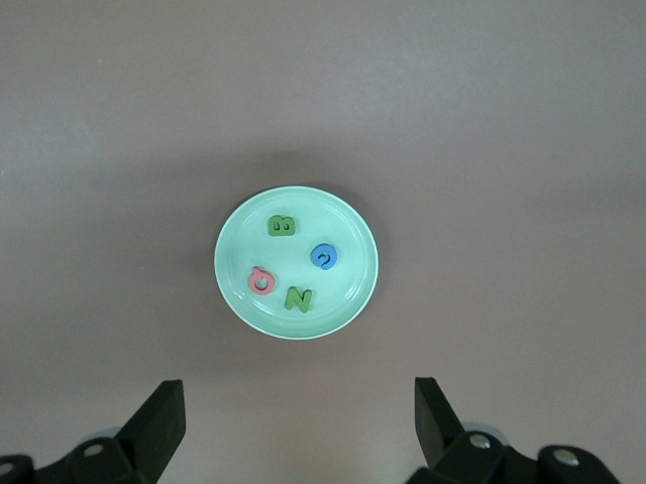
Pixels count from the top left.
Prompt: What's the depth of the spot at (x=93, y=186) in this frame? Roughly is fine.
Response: 47cm

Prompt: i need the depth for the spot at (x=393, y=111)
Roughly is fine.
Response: 44cm

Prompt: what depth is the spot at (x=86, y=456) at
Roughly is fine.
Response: 10cm

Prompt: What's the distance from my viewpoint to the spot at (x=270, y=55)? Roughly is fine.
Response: 43cm

